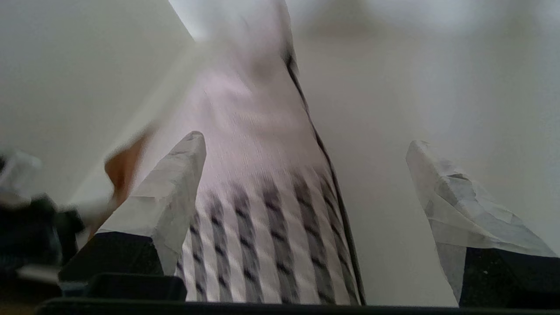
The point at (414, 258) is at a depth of 0.276 meters.
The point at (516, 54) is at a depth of 0.368 meters.
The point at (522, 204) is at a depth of 0.273 meters.
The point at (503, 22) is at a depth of 0.382 meters.
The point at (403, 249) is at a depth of 0.283 meters.
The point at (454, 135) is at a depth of 0.332 meters.
